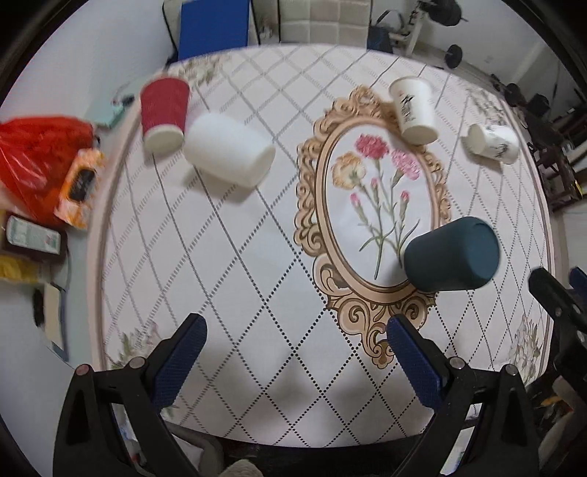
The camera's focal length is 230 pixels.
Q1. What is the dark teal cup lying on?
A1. The dark teal cup is lying on the table.

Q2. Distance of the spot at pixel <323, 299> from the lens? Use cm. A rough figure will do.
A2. 24 centimeters

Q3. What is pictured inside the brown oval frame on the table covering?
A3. Flowers

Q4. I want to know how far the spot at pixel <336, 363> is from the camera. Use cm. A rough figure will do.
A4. 23 centimeters

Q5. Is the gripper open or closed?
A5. Open

